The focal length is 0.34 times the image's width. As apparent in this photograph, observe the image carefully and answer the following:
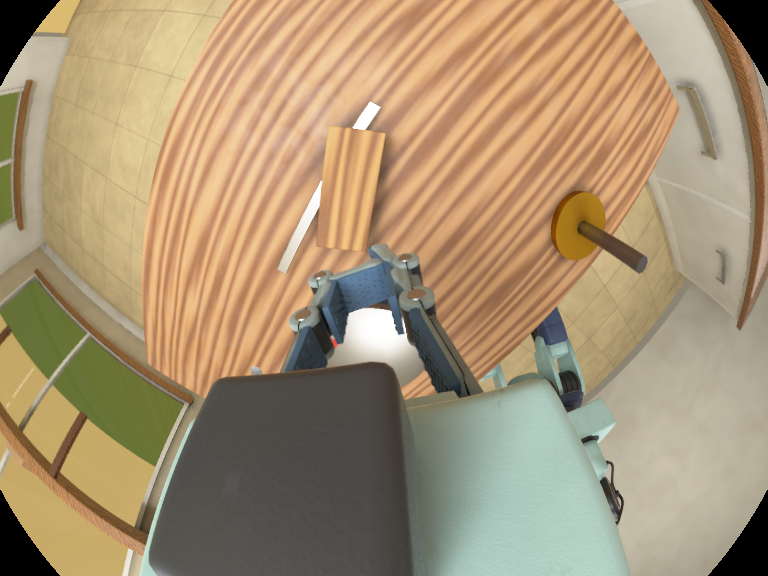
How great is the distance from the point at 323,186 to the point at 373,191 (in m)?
0.06

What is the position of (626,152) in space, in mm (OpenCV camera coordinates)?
(393, -220, 251)

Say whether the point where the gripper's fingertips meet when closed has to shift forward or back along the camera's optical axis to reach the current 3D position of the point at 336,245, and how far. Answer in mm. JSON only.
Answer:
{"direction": "forward", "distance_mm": 128}

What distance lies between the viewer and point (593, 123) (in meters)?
0.24

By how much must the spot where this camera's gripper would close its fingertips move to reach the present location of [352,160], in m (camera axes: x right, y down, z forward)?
(-0.026, -0.123, 0.078)

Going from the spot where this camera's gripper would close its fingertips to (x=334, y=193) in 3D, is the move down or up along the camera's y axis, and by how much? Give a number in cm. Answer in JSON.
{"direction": "up", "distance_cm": 9.2}

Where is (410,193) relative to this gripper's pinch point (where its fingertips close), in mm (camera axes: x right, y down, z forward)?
(39, -104, 129)

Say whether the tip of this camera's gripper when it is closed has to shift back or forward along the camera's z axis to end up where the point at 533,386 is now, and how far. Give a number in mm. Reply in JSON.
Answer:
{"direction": "back", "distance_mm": 127}

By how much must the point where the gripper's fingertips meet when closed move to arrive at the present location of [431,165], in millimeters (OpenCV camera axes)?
(64, -135, 111)

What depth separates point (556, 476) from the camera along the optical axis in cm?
2.8

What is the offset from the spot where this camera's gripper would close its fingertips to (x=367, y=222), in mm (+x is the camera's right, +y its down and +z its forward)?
(-11, -63, 117)

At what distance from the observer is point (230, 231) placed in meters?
0.31

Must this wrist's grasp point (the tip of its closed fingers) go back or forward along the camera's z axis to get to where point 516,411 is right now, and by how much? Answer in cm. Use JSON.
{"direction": "back", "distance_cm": 13.1}

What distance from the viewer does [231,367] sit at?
1.480 feet

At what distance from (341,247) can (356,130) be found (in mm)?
135

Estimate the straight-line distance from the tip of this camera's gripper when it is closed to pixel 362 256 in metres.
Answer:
0.17

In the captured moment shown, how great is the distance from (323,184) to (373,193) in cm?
5.5

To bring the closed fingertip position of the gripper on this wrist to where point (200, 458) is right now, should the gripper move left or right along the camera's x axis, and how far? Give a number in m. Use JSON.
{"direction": "left", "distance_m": 0.016}

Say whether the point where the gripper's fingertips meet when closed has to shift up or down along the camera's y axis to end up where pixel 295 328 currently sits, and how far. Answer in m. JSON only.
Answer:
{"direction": "down", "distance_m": 0.029}

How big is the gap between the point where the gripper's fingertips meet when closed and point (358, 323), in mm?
202
